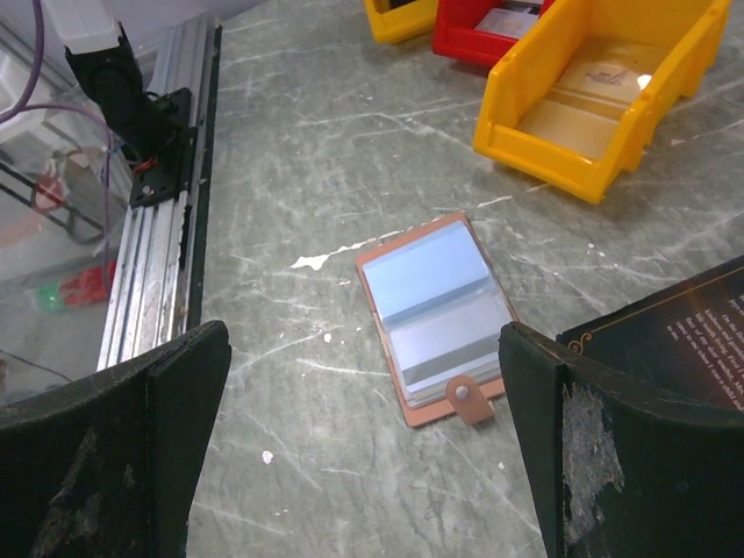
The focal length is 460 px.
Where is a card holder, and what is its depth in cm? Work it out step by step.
Location: (436, 314)
Opposite edges: (382, 341), (503, 293)
Apparent size = sqrt((503 - 382)^2 + (341 - 293)^2) = 130 px
Physical size: about 10.2 cm
Distance from the camera = focal length * physical size / apparent size = 460 * 10.2 / 130 = 36.1 cm
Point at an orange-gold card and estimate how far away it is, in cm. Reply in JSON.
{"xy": [599, 76], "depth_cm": 41.1}
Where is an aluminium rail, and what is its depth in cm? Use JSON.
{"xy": [157, 267], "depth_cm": 50.8}
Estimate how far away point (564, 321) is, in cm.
33.6
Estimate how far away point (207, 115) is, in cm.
61.7
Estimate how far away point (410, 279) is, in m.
0.38
